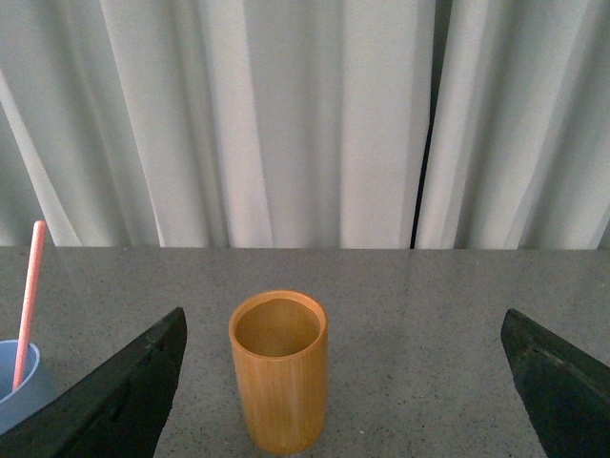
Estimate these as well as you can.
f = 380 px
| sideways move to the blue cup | 22.9 cm left |
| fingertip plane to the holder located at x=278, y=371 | 11.7 cm |
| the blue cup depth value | 29.2 cm |
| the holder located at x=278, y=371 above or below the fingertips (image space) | below |
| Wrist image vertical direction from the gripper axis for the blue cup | down |
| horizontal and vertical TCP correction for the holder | 2.8 cm left, 16.0 cm down |
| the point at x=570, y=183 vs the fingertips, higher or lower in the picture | higher |
